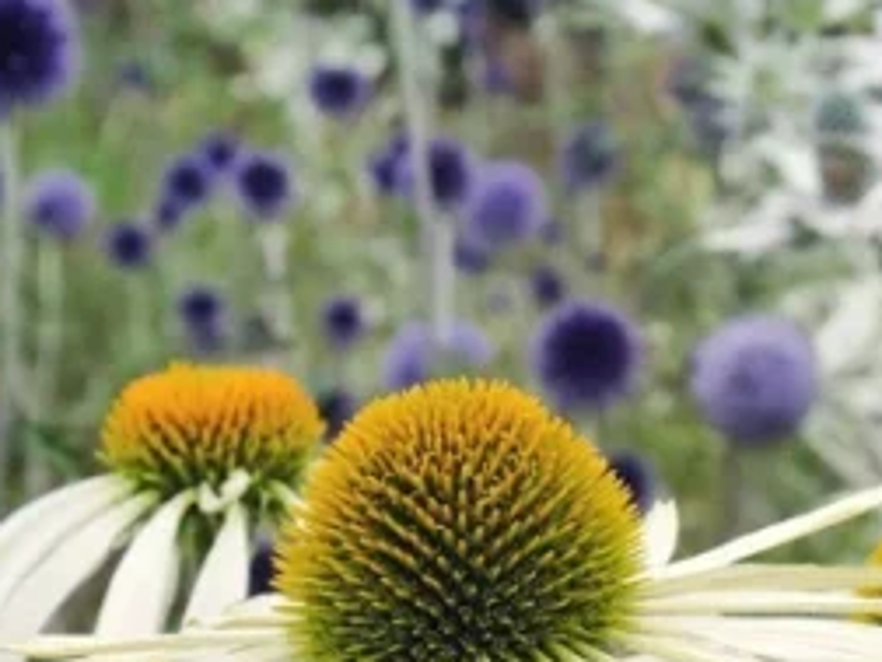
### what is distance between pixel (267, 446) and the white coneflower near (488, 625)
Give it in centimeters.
about 13.3 cm

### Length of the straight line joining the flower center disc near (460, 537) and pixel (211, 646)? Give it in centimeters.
about 2.8 cm

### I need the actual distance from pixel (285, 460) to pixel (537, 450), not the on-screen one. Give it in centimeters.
about 12.0 cm

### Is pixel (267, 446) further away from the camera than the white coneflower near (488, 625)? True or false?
true

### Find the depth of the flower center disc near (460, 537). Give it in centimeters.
about 44.0 cm

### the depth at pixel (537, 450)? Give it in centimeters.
about 45.1 cm

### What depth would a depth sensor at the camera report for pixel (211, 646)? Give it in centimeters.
about 43.5 cm

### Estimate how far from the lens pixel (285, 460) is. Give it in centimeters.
about 56.6 cm

